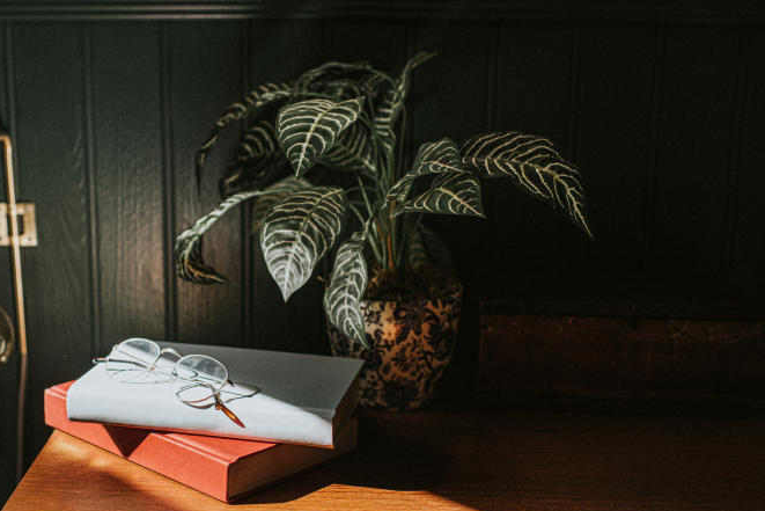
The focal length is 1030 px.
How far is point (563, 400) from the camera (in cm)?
95.0
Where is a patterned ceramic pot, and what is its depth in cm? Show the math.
Pixel: (404, 347)
Edge pixels: (361, 404), (454, 280)
Size in the image = √((454 − 361)² + (404 − 280)²) = 155 px
Actual size ≈ 14.0 cm
Distance from the camera = focal length × actual size / size in the image = 1030 × 14.0 / 155 = 93.0 cm
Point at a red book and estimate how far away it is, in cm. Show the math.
Pixel: (198, 452)
Edge pixels: (48, 424), (353, 447)
Size in the image = √((353 − 48)² + (447 − 424)²) = 306 px
Actual size ≈ 24.3 cm
Distance from the camera = focal length × actual size / size in the image = 1030 × 24.3 / 306 = 81.8 cm
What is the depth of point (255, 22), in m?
1.055
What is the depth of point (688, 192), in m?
1.062
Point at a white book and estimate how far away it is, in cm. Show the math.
Pixel: (263, 411)
Edge pixels: (66, 400), (358, 395)
Size in the image = √((358 − 66)² + (400 − 395)²) = 292 px
Actual size ≈ 23.7 cm
Distance from the camera = focal length × actual size / size in the image = 1030 × 23.7 / 292 = 83.6 cm
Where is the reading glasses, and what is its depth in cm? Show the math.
Pixel: (170, 371)
Edge pixels: (96, 357), (243, 423)
Size in the image = √((243 − 96)² + (423 − 357)²) = 161 px
Actual size ≈ 13.8 cm
Distance from the camera = focal length × actual size / size in the image = 1030 × 13.8 / 161 = 88.3 cm
